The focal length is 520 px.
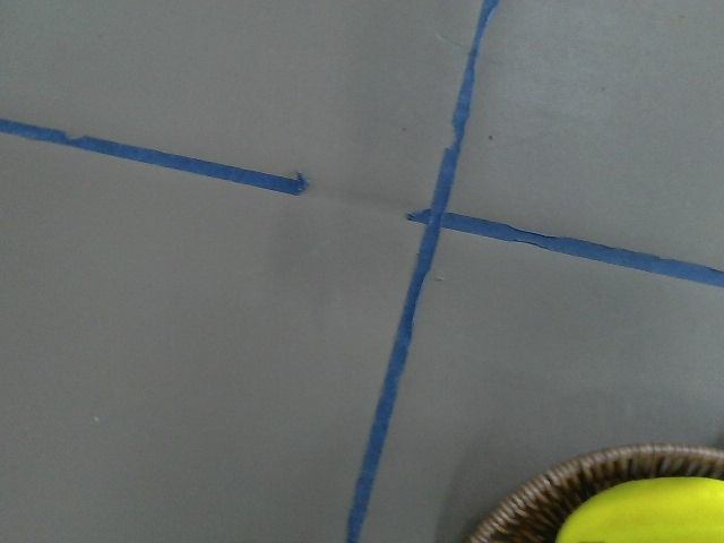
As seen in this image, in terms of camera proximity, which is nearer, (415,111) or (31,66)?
(415,111)

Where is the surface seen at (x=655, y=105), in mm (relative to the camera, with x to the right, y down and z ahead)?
(178, -100, 318)

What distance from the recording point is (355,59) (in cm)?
35.0

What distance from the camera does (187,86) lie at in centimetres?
36.6

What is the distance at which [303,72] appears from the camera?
0.354 metres

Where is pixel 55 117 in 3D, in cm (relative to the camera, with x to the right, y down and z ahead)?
(-22.3, -11.1, 37.8)

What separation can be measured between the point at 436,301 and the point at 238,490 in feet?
0.562

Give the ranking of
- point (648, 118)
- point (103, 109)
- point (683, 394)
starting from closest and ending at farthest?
point (683, 394) → point (648, 118) → point (103, 109)

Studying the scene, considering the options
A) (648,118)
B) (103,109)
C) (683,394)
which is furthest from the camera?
(103,109)

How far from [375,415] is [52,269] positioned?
0.803 ft

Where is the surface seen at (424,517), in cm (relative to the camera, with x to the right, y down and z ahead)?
(3.6, 14.7, 30.9)

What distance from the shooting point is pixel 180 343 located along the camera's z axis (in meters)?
0.344

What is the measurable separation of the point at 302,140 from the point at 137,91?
12.9cm

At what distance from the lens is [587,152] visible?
0.321 meters

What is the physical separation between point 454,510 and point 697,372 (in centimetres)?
16.1

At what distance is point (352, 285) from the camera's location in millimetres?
332

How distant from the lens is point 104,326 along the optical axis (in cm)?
35.4

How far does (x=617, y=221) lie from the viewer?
314mm

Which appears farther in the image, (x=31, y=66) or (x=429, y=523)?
(x=31, y=66)

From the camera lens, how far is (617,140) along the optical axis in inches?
12.57

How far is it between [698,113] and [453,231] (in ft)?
0.533

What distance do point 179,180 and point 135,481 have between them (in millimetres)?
200

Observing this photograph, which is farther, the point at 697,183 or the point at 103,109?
the point at 103,109
